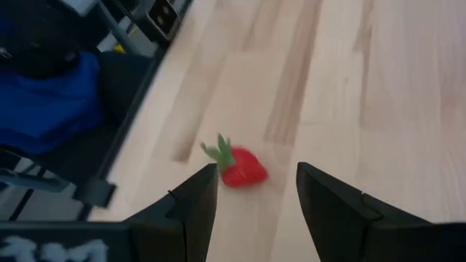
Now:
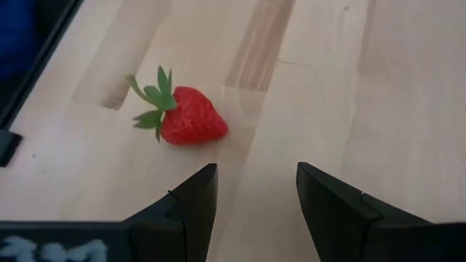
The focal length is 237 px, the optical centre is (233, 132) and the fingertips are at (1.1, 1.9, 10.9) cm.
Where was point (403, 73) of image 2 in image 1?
[393, 125]
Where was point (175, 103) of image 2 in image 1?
[232, 159]
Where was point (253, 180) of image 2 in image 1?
[289, 213]
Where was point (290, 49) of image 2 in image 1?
[308, 113]
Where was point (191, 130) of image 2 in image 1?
[241, 176]
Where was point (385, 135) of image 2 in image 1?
[384, 173]
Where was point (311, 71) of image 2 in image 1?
[325, 128]
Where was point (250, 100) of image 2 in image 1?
[282, 152]
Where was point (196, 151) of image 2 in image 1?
[246, 192]
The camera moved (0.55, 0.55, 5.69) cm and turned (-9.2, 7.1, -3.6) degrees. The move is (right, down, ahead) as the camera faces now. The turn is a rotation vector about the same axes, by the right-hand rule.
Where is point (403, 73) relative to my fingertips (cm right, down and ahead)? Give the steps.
Match in image 1: (393, 125)
Lens distortion: small
Corrected for the turn = (393, 125) rotated by (9.2, -7.1, 3.6) degrees = (356, 97)
Disparity in x = 356 − 403 = -47 px
Pixels from centre = 356 − 233 = 123 px
Depth = (focal length × move right − pixels from centre × move ahead) / disparity = (237 × 0.55 − 123 × 5.69) / (-47) = (130.35 − 699.87) / (-47) = -569.52 / (-47) = 12.1 cm
Right of the camera = (x − centre x) × depth / focal length = (403 − 233) × 12.1 / 237 = 8.7 cm
Down from the camera = (y − centre y) × depth / focal length = (73 − 132) × 12.1 / 237 = -3.0 cm
From the fingertips = (right, down, depth) − fingertips = (8.7, -3.0, 12.1) − (1.1, 1.9, 10.9) = (7.6, -4.9, 1.2) cm
Between the fingers? no
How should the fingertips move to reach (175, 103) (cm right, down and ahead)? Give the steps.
Match in image 1: (232, 159)
Lens distortion: small
Corrected for the turn = (232, 159) rotated by (9.2, -7.1, 3.6) degrees = (202, 120)
Disparity in x = 202 − 175 = 27 px
Pixels from centre = 202 − 233 = -31 px
Depth = (focal length × move right − pixels from centre × move ahead) / disparity = (237 × 0.55 − (-31) × 5.69) / 27 = (130.35 − (-176.39)) / 27 = 306.74 / 27 = 11.4 cm
Right of the camera = (x − centre x) × depth / focal length = (175 − 233) × 11.4 / 237 = -2.8 cm
Down from the camera = (y − centre y) × depth / focal length = (103 − 132) × 11.4 / 237 = -1.4 cm
From the fingertips = (right, down, depth) − fingertips = (-2.8, -1.4, 11.4) − (1.1, 1.9, 10.9) = (-3.9, -3.3, 0.5) cm
Between the fingers? no
